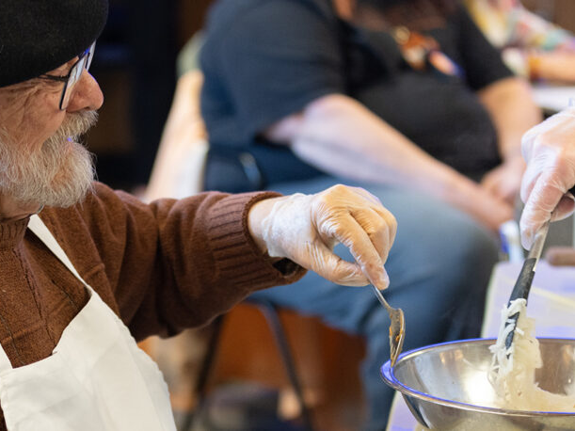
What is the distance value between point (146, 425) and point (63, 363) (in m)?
0.13

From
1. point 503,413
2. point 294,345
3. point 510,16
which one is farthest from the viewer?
point 510,16

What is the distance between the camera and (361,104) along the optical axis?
102 inches

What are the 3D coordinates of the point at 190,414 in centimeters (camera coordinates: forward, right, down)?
(280, -25, 52)

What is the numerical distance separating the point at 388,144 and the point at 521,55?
3.49ft

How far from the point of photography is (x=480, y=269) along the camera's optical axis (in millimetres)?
2310

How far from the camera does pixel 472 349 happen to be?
3.86 ft

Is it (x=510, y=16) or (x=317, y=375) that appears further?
(x=510, y=16)

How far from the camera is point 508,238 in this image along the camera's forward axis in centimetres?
231

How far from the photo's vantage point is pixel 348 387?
2.91m

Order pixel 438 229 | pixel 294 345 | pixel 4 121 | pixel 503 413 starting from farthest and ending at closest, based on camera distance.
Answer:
pixel 294 345 → pixel 438 229 → pixel 4 121 → pixel 503 413

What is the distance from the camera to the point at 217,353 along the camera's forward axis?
307 centimetres

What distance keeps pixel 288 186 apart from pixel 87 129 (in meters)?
1.39

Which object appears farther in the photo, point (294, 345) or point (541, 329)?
point (294, 345)

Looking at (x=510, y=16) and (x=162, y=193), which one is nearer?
(x=162, y=193)

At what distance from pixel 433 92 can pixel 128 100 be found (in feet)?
10.6

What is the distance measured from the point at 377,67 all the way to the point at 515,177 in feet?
1.39

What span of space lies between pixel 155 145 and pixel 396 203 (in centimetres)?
311

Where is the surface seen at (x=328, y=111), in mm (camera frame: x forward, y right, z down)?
(2485, 95, -239)

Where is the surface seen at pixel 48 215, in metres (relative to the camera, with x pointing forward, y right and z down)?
(1.32, -0.29, 0.00)

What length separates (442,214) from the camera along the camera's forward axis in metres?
2.36

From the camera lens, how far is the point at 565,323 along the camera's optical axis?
5.00 ft

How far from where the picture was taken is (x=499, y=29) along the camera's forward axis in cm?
338
